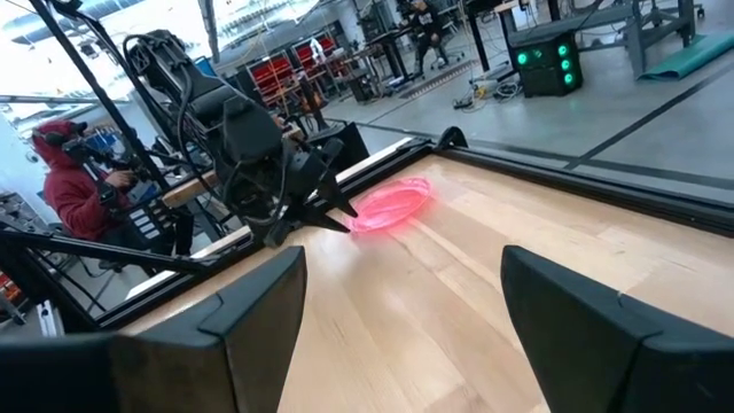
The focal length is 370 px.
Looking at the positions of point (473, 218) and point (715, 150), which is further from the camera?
point (715, 150)

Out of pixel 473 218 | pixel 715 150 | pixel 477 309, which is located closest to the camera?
pixel 477 309

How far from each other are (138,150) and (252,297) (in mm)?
2181

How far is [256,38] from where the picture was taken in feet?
15.219

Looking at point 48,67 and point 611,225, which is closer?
point 611,225

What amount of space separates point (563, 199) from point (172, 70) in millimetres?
535

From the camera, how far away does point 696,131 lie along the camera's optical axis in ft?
6.390

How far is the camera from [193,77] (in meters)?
0.494

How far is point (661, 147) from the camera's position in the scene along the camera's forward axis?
1.950 meters

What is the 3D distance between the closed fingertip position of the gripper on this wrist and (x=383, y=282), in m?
0.345

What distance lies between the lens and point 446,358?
0.311m

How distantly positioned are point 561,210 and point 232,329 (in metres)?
0.442

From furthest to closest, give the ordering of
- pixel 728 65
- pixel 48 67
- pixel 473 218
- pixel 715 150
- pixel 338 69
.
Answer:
pixel 338 69 > pixel 48 67 > pixel 728 65 > pixel 715 150 > pixel 473 218

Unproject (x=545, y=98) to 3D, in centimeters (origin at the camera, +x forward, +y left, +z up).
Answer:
(333.3, -162.0, 96.3)

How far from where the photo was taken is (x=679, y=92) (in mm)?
2396

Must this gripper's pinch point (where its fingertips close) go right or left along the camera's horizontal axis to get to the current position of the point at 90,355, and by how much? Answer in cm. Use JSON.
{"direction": "left", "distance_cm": 3.6}

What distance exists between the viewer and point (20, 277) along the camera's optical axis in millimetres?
579

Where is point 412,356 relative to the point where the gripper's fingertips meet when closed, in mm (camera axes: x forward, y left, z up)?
(219, -30, -116)

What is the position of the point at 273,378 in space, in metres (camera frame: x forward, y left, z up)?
(0.079, 0.020, -0.037)

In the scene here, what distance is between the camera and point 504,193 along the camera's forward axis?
51.3 cm

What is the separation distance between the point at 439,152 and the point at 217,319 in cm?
71.2

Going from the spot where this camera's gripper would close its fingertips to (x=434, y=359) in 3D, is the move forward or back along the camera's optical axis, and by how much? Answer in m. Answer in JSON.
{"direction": "forward", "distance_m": 0.206}

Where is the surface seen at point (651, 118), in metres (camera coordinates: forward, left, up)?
(2.250, -1.753, 0.527)

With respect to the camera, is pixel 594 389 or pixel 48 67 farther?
pixel 48 67

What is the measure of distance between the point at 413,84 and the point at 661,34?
284.7cm

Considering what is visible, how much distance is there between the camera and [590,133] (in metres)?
2.406

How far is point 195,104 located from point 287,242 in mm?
290
